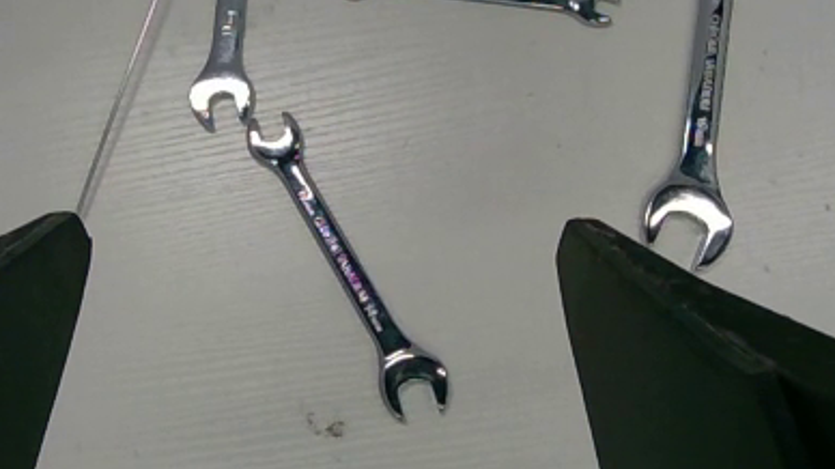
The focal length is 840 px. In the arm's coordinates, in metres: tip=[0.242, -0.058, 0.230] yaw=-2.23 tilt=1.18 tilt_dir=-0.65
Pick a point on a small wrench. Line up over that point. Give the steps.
Small wrench: pixel (405, 362)
Going straight down, the gripper lands at: (357, 327)
Offset right in the picture: about 0.020 m
Offset up in the picture: about -0.015 m
Picture right, in the arm's axes = (cos(yaw), sin(yaw)) = (cos(-2.23), sin(-2.23)) = (-0.612, -0.790)
Picture up, in the arm's axes = (-sin(yaw), cos(yaw)) = (0.790, -0.612)
Move = offset right * picture right + offset up * picture up = 0.020 * (-0.612, -0.790) + (-0.015) * (0.790, -0.612) = (-0.024, -0.007) m
Target = tip + move = (0.242, -0.058) + (-0.024, -0.007) = (0.218, -0.065) m
Length of the move = sqrt((-0.024)^2 + (-0.007)^2) = 0.025 m
Lined up before the move (within 0.02 m)? 0.025 >= 0.02, so no
